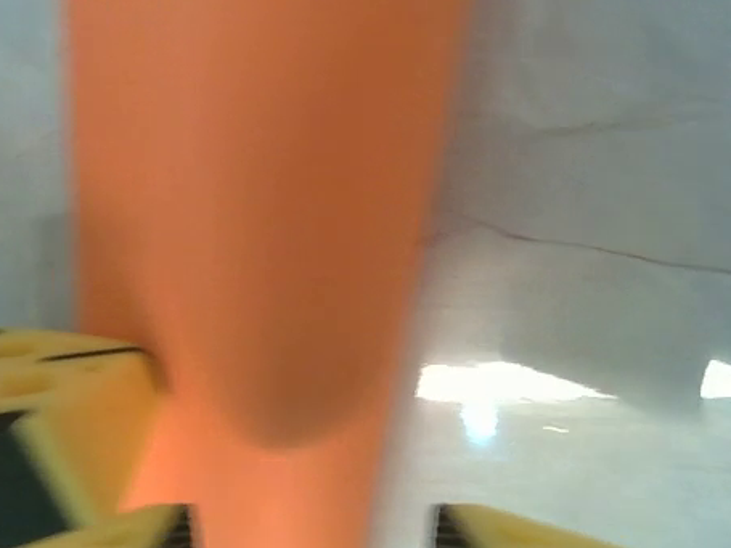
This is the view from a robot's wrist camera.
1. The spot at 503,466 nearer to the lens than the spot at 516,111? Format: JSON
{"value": false}
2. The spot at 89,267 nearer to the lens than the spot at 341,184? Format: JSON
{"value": false}
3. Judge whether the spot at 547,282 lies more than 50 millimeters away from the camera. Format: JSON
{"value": true}
